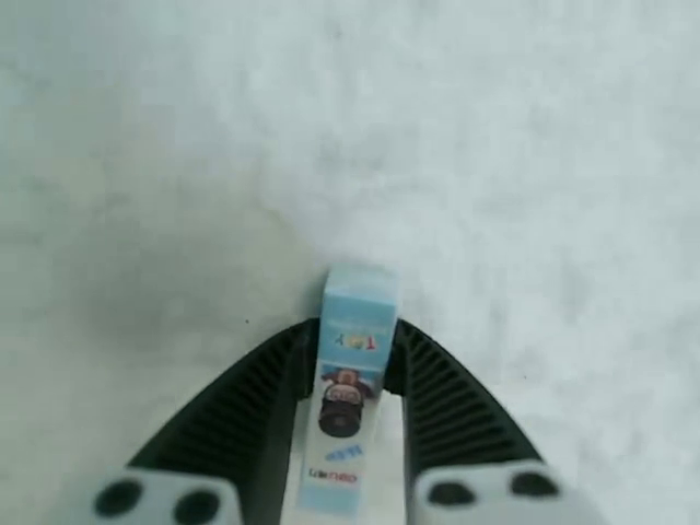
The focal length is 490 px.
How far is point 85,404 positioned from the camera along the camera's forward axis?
15.4 cm

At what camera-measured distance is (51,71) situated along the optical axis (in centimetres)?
12.2

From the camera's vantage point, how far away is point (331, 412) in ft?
0.419

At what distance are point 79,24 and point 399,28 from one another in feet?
0.252

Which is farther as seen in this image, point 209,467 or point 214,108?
point 214,108

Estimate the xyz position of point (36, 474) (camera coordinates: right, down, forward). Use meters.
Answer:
(-0.107, 0.070, 0.162)

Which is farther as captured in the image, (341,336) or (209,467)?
(341,336)

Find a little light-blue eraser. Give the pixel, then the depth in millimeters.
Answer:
(352, 301), 120 millimeters

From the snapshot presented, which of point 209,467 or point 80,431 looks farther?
point 80,431

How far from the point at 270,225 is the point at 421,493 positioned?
0.270 feet

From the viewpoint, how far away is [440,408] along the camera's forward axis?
0.101m

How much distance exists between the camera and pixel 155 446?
0.090m

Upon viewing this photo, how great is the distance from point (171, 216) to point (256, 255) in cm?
2.5

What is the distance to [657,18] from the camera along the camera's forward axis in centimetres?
11.7

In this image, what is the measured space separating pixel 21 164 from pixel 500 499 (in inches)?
5.41

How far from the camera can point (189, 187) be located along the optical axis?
0.429 ft

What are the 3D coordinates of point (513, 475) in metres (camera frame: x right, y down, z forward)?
(0.025, 0.035, 0.081)

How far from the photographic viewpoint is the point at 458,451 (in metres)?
0.090
